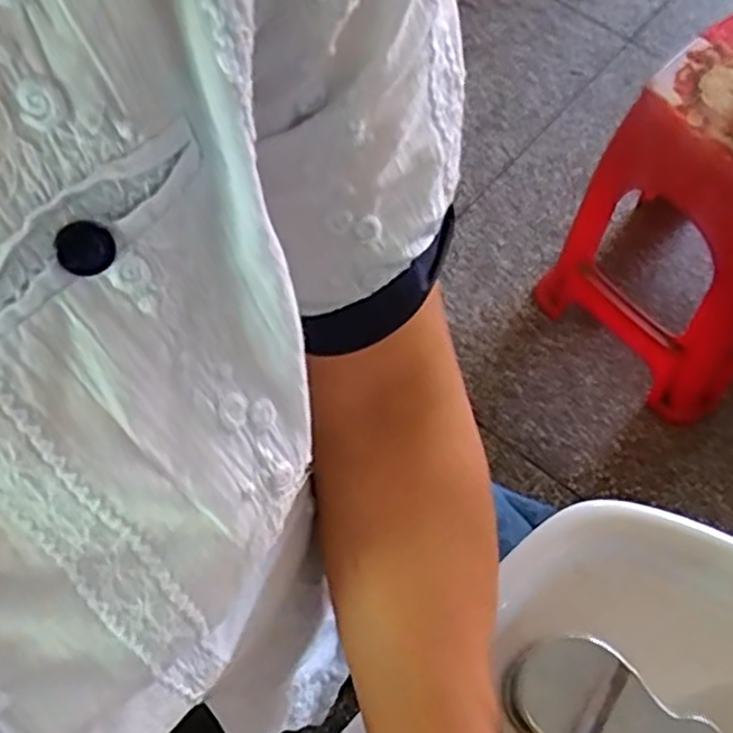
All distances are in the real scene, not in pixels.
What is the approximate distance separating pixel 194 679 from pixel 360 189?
17.2cm

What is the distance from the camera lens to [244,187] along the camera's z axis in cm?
17.3

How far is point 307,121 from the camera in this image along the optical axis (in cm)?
19.4

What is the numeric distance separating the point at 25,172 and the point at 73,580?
98 millimetres

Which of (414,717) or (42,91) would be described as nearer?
(42,91)

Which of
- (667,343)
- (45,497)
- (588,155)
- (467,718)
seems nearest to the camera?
(45,497)

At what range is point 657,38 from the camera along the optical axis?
67.48 inches

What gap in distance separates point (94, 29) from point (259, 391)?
0.293ft

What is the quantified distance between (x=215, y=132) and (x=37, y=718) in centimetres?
15.2

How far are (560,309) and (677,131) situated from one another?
38.8 cm

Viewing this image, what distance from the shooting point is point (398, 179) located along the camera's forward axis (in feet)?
0.711

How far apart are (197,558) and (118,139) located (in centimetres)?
10.5

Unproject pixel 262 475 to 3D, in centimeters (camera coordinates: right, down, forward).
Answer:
(-2.8, 3.0, 20.6)

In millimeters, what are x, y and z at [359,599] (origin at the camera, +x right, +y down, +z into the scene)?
(-3, 96, 299)

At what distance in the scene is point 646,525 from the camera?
1.201 feet

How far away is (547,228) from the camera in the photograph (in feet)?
4.669

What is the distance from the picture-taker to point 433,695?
0.948 ft

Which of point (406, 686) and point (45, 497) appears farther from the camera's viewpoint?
point (406, 686)

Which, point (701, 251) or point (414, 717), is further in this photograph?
point (701, 251)

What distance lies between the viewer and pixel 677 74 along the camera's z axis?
3.191 feet

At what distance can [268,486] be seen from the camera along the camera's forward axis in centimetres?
20.9

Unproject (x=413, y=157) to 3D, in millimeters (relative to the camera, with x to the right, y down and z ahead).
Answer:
(14, -59, 217)

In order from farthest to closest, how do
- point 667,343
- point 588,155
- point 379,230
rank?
point 588,155, point 667,343, point 379,230
